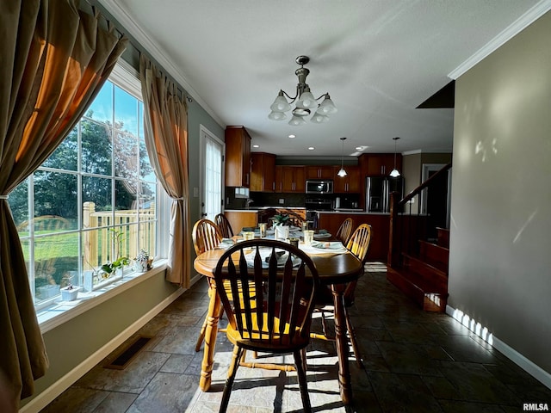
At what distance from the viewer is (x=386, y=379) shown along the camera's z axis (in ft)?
5.17

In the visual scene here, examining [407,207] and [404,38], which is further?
[407,207]

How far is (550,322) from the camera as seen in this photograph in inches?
61.1

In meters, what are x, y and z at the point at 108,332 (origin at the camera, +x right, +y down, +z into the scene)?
(-1.16, 0.88, 1.78)

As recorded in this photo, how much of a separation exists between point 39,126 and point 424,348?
2740 mm

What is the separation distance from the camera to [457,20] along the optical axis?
1.76 m

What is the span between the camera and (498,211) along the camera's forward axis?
195 centimetres

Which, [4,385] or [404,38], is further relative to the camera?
[404,38]

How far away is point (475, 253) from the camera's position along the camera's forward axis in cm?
219

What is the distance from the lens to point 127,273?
2.12 m

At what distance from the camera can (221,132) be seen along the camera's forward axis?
423 cm

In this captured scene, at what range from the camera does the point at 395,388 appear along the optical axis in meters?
1.51

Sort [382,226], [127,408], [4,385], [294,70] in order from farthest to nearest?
[382,226], [294,70], [127,408], [4,385]

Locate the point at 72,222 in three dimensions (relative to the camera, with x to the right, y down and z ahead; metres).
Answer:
(-1.27, 0.10, 1.59)

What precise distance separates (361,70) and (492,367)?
2.59m

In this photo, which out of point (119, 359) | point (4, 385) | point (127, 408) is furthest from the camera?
point (119, 359)

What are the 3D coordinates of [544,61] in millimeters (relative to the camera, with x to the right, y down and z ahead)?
(1721, -928, 1629)

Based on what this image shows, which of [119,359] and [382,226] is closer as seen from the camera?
[119,359]

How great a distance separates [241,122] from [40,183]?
314cm

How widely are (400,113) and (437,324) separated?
2.78m

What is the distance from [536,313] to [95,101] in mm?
3239

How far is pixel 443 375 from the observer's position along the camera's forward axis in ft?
5.33

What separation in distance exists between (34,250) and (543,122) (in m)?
3.10
